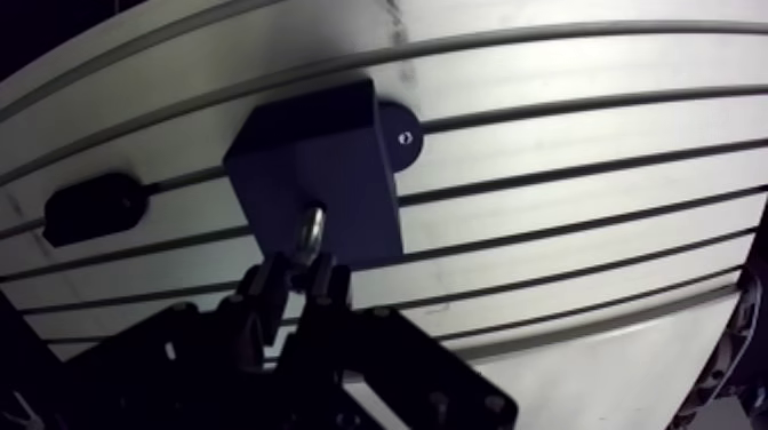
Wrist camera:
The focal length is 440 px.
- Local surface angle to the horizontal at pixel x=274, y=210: 1°
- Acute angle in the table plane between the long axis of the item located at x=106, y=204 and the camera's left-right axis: 7°
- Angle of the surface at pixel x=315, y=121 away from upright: 1°
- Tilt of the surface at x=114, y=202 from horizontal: 12°
